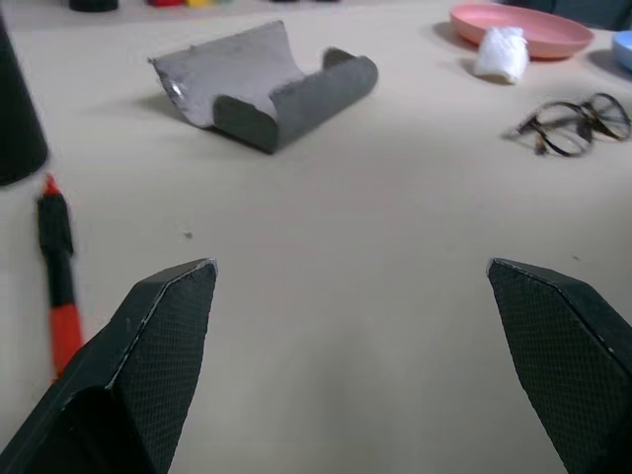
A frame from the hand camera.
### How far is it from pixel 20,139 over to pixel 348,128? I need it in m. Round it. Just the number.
0.20

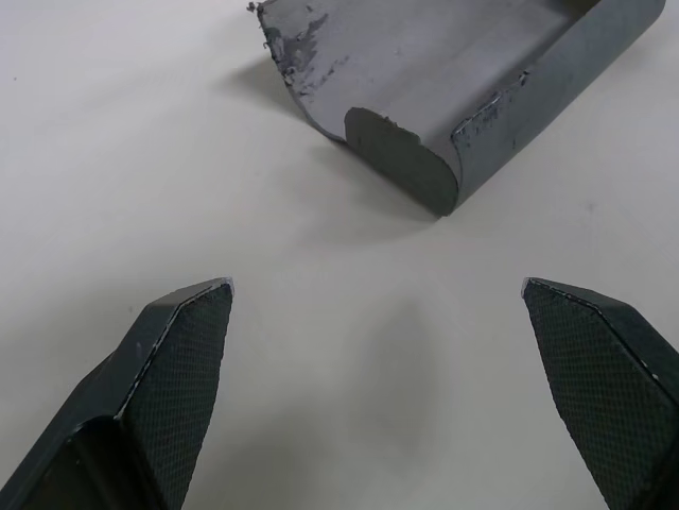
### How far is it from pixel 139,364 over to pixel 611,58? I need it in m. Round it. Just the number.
0.23

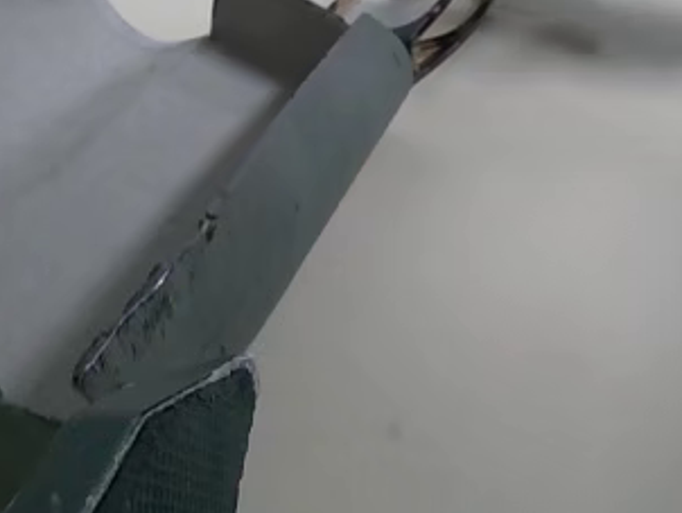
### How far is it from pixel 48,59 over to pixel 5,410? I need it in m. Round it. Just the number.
0.13

